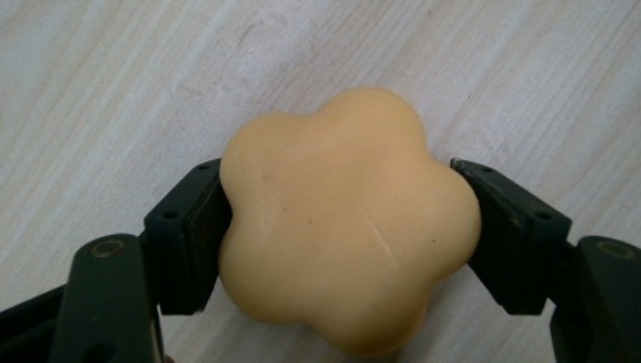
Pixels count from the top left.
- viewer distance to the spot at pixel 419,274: 2.7 inches
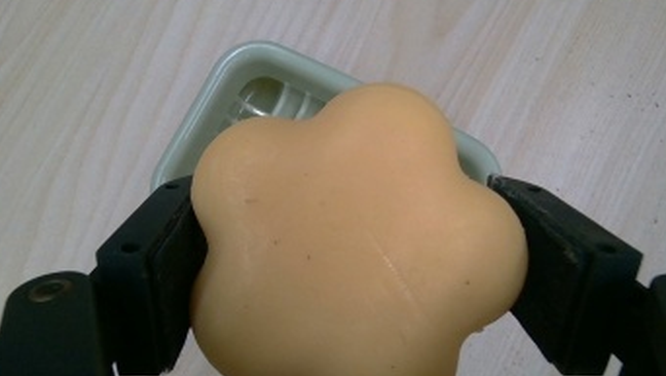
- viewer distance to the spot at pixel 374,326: 2.7 inches
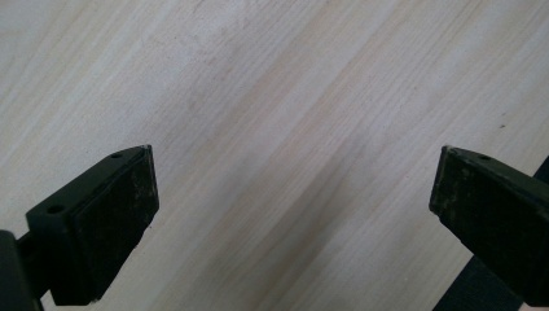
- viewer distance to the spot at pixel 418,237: 5.4 inches
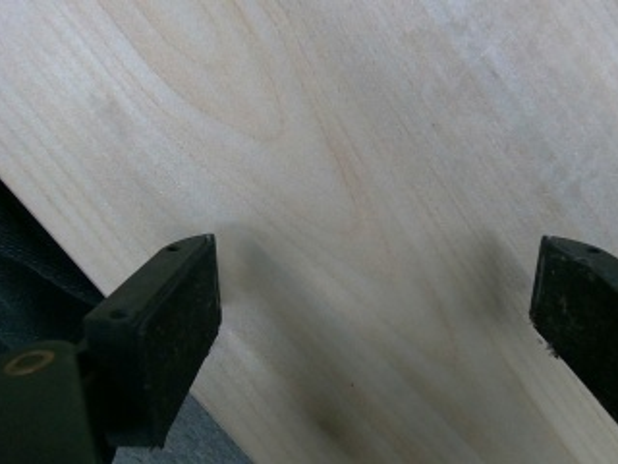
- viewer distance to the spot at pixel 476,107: 4.1 inches
